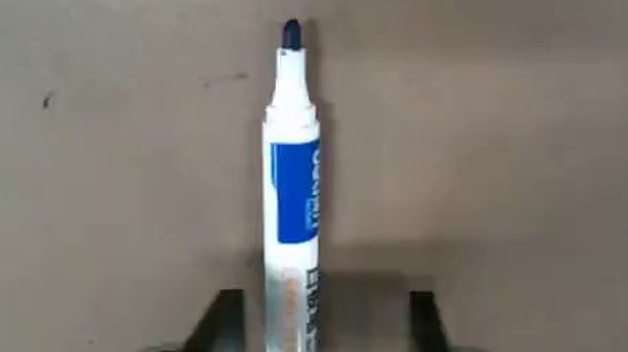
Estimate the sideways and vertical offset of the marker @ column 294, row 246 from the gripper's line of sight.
Left: 0.008 meters, then up: 0.024 meters
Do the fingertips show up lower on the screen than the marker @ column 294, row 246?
Yes
